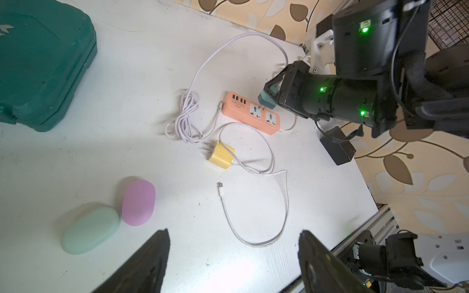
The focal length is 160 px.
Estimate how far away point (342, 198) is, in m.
0.496
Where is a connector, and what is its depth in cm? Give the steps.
Position in the image: (220, 158)
Endpoints: (212, 150), (232, 159)
Size in the image = √((232 - 212)² + (159 - 150)²) = 22 px
True size ≈ 4.3 cm
Distance from the camera = focal length × true size / size in the image = 160 × 4.3 / 22 = 31.3 cm
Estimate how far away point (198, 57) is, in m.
0.430
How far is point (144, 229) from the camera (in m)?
0.246
